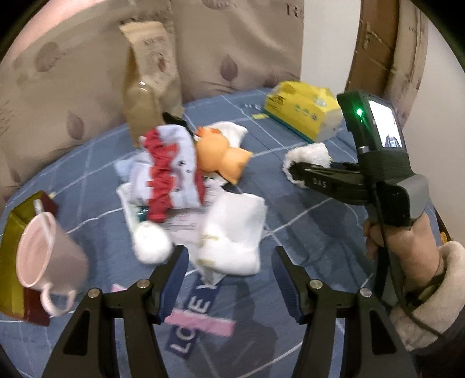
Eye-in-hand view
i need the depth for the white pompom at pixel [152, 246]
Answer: Around 162mm.
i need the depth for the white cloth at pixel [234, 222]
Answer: Around 161mm.
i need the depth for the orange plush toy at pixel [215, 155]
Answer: Around 210mm.
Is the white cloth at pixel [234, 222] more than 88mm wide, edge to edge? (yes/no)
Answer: No.
